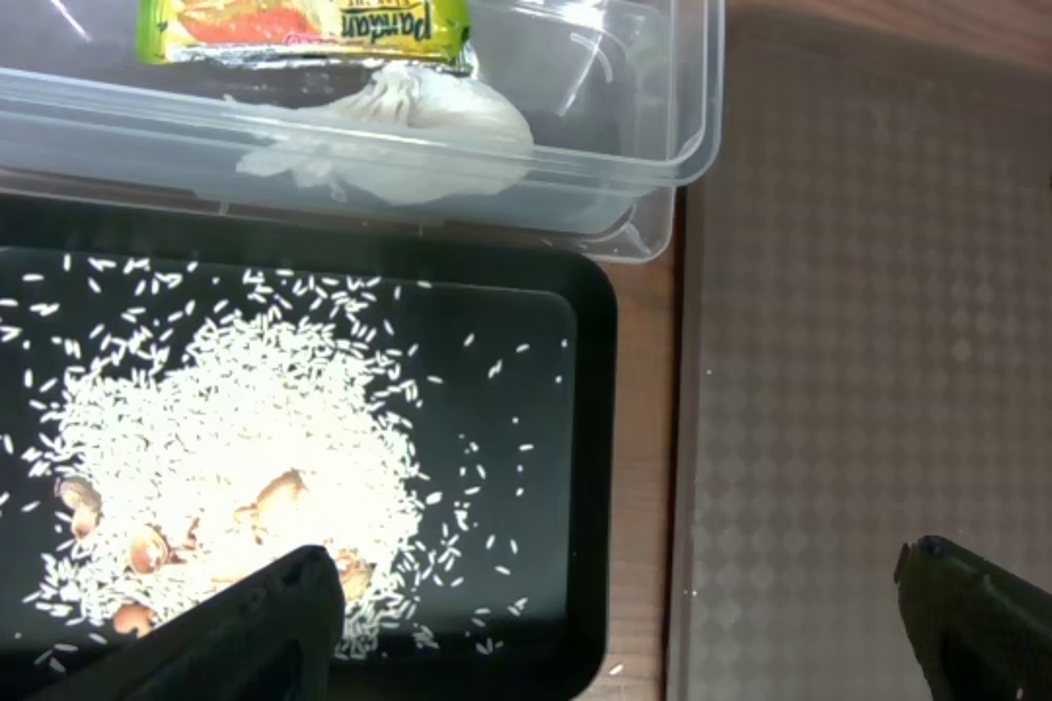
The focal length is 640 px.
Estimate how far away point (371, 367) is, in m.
0.284
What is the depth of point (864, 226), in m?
0.357
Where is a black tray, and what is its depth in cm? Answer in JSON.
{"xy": [507, 295], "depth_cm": 30.4}
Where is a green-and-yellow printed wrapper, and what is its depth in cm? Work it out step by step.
Position in the image: (226, 30)
Edge pixels: (139, 36), (468, 36)
Size in pixels = 468 - 139 = 329 px
Real size ≈ 13.4 cm
Distance from the camera = focal length · real size / size in pixels = 640 · 13.4 / 329 = 26.1 cm
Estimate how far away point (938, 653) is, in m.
0.079
